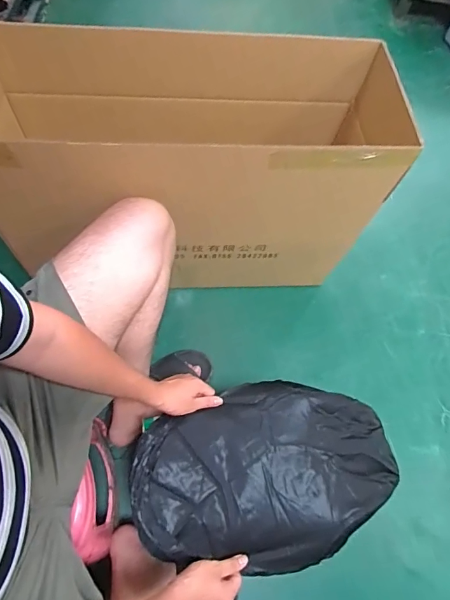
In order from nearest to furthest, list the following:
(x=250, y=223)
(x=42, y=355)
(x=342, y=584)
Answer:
(x=42, y=355) < (x=250, y=223) < (x=342, y=584)

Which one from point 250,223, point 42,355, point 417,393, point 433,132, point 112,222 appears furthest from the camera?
point 433,132

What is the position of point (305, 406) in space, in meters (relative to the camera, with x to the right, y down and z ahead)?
(0.149, 0.195, 0.739)

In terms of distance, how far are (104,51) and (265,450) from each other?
0.827 metres

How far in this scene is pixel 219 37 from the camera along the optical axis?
2.427 feet

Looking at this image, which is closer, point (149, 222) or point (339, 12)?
point (149, 222)

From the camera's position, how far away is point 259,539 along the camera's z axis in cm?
67.4

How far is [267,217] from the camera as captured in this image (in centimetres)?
82.4

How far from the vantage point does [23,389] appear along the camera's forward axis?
21.75 inches

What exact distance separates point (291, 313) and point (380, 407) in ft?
1.070

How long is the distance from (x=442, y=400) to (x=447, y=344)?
6.35 inches

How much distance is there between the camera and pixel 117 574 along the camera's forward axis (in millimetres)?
723

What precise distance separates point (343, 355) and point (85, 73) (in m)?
0.915

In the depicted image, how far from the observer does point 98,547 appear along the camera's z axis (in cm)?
71.8

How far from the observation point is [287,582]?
937mm

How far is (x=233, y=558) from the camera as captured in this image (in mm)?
668

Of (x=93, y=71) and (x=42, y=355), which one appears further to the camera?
(x=93, y=71)

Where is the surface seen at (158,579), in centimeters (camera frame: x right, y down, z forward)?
(-12.1, 50.4, 72.9)

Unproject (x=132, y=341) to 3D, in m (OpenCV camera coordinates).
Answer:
(-0.178, 0.077, 0.743)

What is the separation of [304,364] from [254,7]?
1.721 meters

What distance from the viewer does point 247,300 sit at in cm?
112.6

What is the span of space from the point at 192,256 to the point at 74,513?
1.868ft

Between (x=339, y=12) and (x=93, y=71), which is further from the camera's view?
(x=339, y=12)
